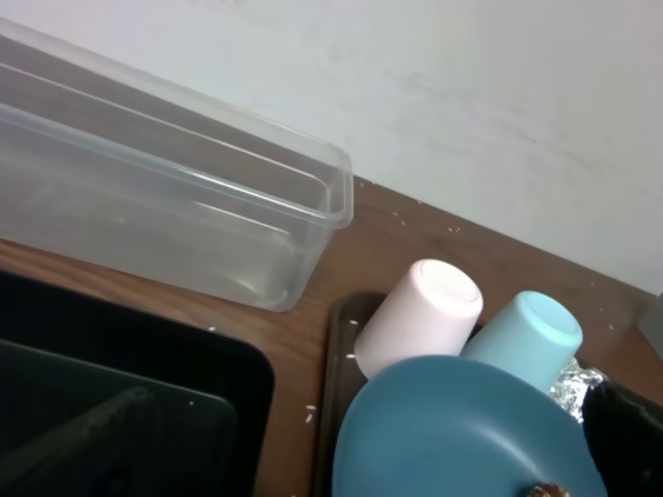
(1) During a right-to-left gripper sweep in the camera's view, is the blue cup reached after or before the gripper's present spot?
1: before
2: after
Solution: 1
(2) If I add a logo on one half, which half keeps it off the blue cup, right or left?
1: right
2: left
Solution: 2
